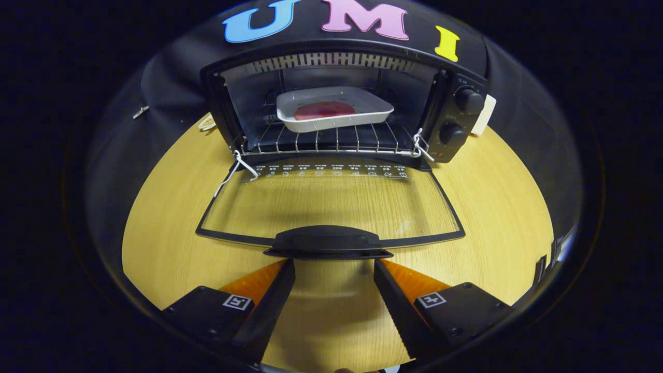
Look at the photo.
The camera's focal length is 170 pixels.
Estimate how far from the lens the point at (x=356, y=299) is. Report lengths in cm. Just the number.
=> 13.3
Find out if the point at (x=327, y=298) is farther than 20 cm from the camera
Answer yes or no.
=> No.
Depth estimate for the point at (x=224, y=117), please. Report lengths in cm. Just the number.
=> 15.9
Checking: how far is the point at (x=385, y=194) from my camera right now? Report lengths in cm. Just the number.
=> 21.6
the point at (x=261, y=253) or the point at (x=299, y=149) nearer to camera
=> point at (x=261, y=253)
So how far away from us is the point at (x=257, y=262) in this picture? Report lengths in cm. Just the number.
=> 15.7
